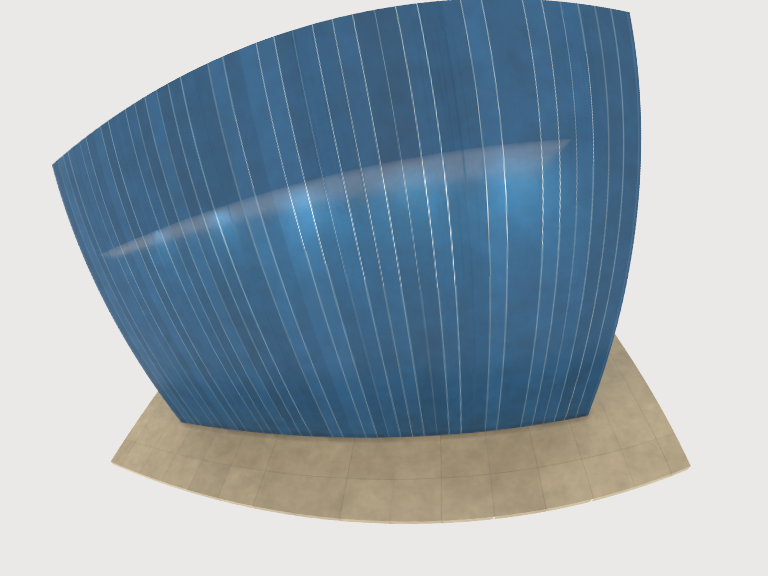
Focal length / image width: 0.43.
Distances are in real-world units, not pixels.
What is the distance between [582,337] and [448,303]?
2.888 ft

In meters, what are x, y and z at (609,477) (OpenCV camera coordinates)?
(1.498, 1.259, 1.595)

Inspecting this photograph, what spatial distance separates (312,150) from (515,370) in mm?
1674

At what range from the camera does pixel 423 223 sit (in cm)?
149.9

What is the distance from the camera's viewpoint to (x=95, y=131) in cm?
133.1

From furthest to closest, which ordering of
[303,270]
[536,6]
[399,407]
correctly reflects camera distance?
[399,407] > [303,270] > [536,6]

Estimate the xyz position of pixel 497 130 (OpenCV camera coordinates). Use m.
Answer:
(0.483, -0.671, 1.249)

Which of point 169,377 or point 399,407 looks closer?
point 399,407

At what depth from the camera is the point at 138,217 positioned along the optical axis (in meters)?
1.608

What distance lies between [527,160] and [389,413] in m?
1.786

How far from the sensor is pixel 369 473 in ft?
6.819

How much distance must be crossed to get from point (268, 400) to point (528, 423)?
6.335 ft

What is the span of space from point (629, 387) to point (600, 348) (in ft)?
3.037

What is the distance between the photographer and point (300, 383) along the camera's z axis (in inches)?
83.57

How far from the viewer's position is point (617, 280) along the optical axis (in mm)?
1522

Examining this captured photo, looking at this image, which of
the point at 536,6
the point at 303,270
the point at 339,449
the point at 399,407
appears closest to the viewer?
the point at 536,6

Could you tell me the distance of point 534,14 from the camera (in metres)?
0.957

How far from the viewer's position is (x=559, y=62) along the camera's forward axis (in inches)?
41.36

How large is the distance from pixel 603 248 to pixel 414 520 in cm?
191.9

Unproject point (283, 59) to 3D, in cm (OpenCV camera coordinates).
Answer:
(-43.8, -99.6, 116.4)

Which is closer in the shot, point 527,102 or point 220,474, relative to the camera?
point 527,102

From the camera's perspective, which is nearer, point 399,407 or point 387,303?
point 387,303

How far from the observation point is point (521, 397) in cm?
201.0
